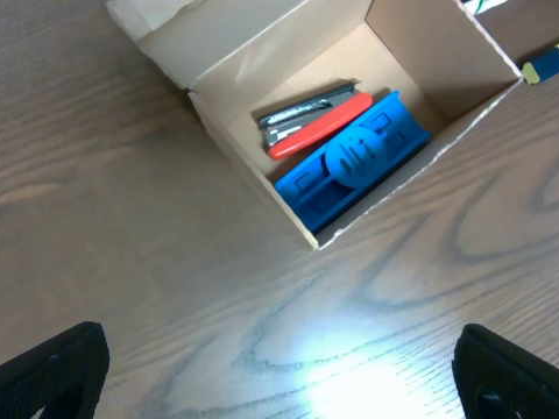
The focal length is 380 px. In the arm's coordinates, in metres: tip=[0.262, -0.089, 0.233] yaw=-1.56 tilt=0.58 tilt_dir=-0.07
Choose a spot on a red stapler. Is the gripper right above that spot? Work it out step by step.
Red stapler: pixel (303, 107)
Going straight down, the gripper lands at: (261, 282)
Error right in the image ≈ 0.035 m
Error up in the image ≈ 0.156 m
Image right, in the arm's axes = (cos(yaw), sin(yaw)) = (cos(-1.56), sin(-1.56)) = (0.011, -1.000)
Image up, in the arm's axes = (-sin(yaw), cos(yaw)) = (1.000, 0.011)
Move = error right × image right + error up × image up = 0.035 × (0.011, -1.000) + 0.156 × (1.000, 0.011) = (0.156, -0.033) m
Goal = tip + move = (0.262, -0.089) + (0.156, -0.033) = (0.418, -0.122) m
Distance to move = √(0.156² + (-0.033)²) = 0.159 m
Lined up (within 0.02 m)? 0.159 ≥ 0.02, so no
